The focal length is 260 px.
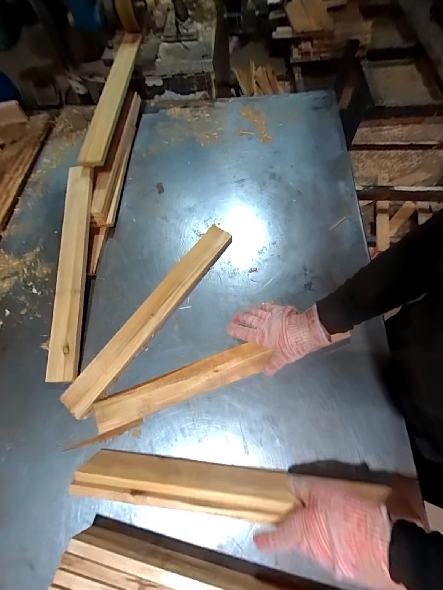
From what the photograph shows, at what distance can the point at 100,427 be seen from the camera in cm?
46.9

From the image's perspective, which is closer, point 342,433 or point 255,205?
point 342,433

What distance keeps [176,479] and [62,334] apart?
1.176ft

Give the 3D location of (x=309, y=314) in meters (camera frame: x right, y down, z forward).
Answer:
(0.147, 0.032, 0.432)

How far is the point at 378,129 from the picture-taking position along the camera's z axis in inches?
67.13

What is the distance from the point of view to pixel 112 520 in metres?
0.423

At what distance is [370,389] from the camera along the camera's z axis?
1.563ft

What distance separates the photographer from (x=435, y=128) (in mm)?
1768

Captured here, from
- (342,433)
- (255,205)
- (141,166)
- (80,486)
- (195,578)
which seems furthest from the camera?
(141,166)

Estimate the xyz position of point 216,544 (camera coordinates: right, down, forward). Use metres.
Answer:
(-0.008, 0.392, 0.405)

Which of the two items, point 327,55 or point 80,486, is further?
point 327,55

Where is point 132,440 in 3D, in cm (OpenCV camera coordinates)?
(-16.1, 26.3, 46.7)

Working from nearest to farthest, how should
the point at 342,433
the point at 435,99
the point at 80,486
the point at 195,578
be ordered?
the point at 195,578, the point at 80,486, the point at 342,433, the point at 435,99

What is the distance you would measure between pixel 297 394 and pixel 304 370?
45mm

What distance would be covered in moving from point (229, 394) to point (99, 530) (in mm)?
290

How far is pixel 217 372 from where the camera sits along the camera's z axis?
490mm

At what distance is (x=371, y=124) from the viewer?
1700 millimetres

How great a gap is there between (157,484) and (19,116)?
1.175 meters

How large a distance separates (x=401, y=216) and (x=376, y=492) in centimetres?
132.9

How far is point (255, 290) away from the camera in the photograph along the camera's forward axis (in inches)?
22.85

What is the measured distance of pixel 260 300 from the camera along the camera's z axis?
1.881 ft

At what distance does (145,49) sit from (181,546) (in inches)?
49.41

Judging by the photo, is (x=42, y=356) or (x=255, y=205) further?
(x=255, y=205)
